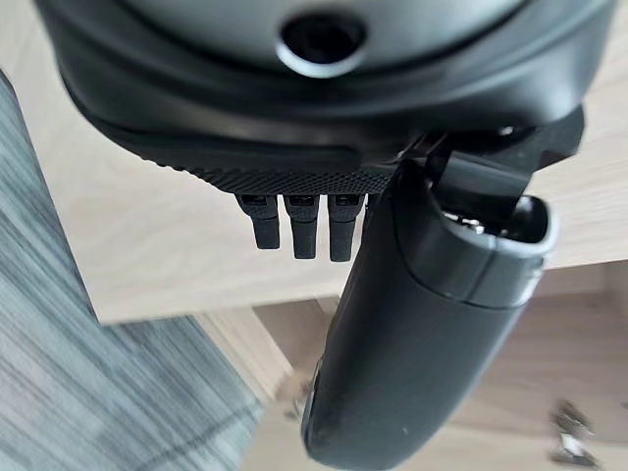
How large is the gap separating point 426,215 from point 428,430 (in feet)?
0.189

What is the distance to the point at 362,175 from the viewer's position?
81mm

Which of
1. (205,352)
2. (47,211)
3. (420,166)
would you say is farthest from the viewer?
(205,352)

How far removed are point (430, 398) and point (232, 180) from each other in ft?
0.260

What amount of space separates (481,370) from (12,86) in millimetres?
751

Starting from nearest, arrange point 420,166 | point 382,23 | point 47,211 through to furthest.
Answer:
point 382,23, point 420,166, point 47,211

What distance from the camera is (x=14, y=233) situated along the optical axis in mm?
508

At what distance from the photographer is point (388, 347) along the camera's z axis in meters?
0.066

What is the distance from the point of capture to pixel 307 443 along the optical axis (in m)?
0.093

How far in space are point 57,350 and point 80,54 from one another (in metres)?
0.706

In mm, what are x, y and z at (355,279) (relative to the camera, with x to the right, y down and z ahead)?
(6, 8, 71)

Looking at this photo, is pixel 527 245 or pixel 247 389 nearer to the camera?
pixel 527 245

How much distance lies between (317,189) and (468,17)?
5.8cm

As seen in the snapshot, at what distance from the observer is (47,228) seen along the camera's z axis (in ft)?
1.795

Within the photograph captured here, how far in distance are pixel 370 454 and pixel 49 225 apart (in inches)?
28.09

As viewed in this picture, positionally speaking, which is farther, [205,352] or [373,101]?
[205,352]

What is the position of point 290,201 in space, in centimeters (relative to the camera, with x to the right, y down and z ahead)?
(-1.7, -2.0, 13.5)

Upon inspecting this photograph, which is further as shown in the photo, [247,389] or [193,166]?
[247,389]

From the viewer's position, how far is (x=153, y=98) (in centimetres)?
4.8

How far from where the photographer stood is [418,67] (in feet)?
0.144

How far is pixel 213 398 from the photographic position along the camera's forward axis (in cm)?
76.4

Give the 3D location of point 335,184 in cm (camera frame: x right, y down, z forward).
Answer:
(0.2, -1.8, 8.8)

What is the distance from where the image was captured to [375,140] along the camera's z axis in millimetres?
53
